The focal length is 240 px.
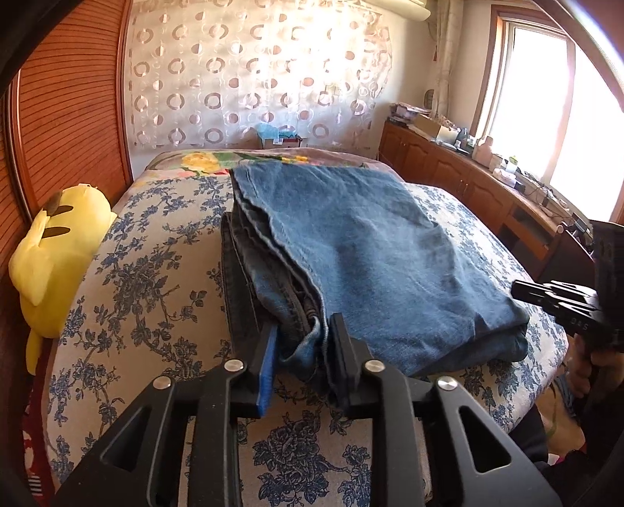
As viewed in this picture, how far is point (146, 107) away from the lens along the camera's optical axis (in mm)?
1287

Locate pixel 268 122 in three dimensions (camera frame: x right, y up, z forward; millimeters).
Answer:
(-315, 1151, 1715)

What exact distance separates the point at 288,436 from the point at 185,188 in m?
0.358

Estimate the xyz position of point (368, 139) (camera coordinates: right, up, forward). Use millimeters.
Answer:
(571, 1156, 1977)

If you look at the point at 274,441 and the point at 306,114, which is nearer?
the point at 274,441

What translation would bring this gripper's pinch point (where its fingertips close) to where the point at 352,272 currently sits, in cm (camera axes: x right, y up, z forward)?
(3.2, 2.9, 3.9)

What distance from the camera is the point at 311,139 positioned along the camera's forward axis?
1881 millimetres

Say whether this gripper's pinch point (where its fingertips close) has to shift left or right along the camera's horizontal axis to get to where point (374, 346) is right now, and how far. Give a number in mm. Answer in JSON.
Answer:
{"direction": "right", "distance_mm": 40}

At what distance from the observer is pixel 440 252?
20.8 cm

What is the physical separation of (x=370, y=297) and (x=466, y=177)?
1.585m

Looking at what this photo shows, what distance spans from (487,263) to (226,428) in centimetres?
41.0

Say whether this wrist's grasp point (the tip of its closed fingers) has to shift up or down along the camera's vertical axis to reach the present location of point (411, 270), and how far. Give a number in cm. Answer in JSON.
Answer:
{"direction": "up", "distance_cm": 3.0}

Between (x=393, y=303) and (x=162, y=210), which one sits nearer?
(x=393, y=303)

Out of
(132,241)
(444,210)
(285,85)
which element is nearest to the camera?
(132,241)

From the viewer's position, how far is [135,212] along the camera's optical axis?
0.273 m

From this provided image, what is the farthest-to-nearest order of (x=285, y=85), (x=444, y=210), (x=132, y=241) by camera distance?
(x=285, y=85) → (x=444, y=210) → (x=132, y=241)

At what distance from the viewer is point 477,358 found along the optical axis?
15.0cm

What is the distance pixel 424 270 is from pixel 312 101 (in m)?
2.005

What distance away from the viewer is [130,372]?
0.132 meters

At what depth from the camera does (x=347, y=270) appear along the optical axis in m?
0.170

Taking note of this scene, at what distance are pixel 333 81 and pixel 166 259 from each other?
6.677ft

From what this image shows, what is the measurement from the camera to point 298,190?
0.225m

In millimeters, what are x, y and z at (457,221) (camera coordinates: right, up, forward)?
(287, 81, 391)

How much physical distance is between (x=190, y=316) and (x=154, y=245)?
0.112 metres

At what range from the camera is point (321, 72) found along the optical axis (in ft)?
4.894

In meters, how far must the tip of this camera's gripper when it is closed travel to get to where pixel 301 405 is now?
0.063

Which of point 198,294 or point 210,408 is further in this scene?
point 198,294
